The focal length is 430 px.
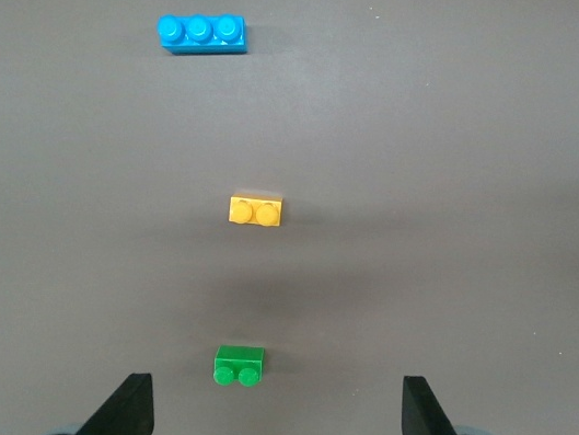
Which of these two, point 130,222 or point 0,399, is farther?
point 0,399

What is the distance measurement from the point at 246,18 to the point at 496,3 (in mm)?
304

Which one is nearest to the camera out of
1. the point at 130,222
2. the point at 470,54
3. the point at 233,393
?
the point at 470,54

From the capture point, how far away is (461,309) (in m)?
0.583

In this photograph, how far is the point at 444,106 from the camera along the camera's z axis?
1.747ft

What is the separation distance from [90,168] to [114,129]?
59 mm

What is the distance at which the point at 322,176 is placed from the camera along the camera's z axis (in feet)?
1.811

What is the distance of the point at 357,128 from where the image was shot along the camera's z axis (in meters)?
0.540

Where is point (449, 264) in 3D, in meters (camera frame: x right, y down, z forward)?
(0.219, 0.065, 0.572)

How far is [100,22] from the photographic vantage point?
519 millimetres

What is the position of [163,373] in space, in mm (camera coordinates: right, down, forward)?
(-179, 222, 606)

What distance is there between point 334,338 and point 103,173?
1.244 feet

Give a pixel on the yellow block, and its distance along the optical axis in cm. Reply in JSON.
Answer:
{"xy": [257, 210], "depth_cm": 52.0}

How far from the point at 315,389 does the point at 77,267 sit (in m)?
0.372

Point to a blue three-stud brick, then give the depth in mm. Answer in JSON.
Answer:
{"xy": [201, 33], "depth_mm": 476}

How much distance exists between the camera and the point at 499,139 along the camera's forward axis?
0.540 metres

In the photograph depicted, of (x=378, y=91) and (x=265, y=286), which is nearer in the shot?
(x=378, y=91)

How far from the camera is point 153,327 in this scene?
1.946 feet

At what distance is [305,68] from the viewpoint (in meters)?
0.526

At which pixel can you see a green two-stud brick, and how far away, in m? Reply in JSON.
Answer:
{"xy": [240, 364], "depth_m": 0.562}
